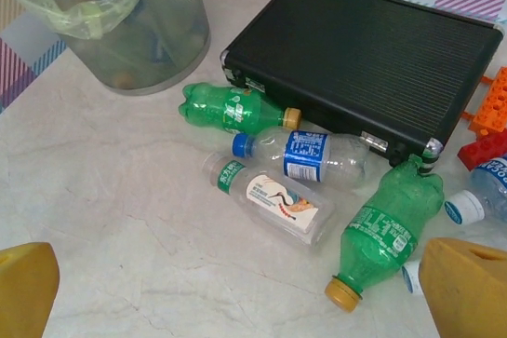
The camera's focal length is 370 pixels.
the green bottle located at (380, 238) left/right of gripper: right
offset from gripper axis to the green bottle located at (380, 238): right 13.5 cm / down 17.2 cm
